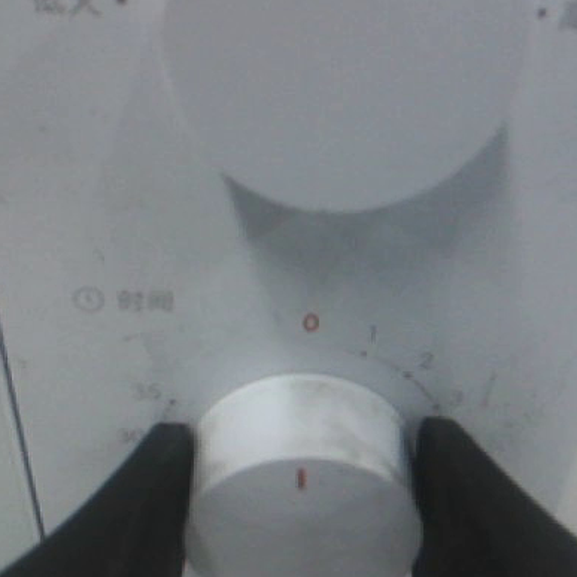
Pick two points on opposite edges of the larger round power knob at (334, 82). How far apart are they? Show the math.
Real span ≈ 3.4 cm
Opposite edges: (173, 82), (516, 82)
Span in the image = 516 - 173 = 343 px
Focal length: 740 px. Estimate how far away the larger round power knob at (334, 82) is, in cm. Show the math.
Depth = focal length · real span / span in the image = 740 · 3.4 / 343 = 7.3 cm
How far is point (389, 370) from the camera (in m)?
0.116
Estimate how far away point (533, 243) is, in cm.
10.5
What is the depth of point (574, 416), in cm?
12.3
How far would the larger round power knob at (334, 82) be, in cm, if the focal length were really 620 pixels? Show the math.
Depth = focal length · real span / span in the image = 620 · 3.4 / 343 = 6.1 cm
